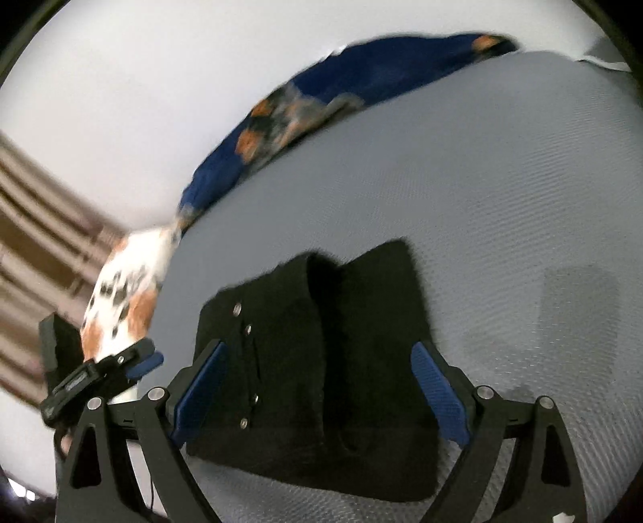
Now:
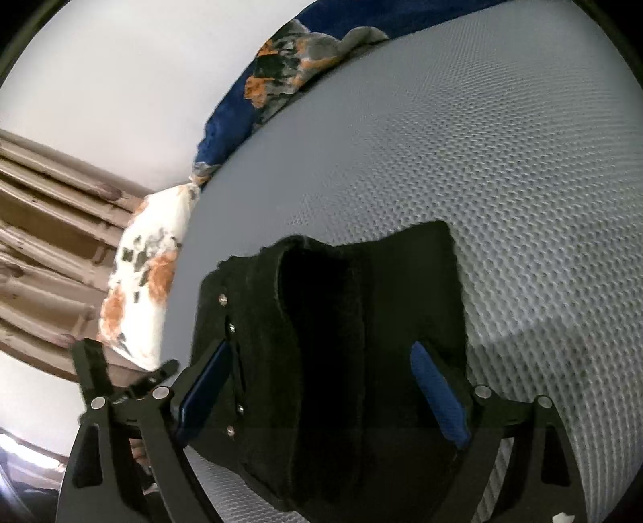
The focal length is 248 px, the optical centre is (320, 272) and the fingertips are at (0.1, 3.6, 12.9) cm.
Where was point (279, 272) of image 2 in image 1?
[306, 273]
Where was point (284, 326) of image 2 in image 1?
[309, 319]
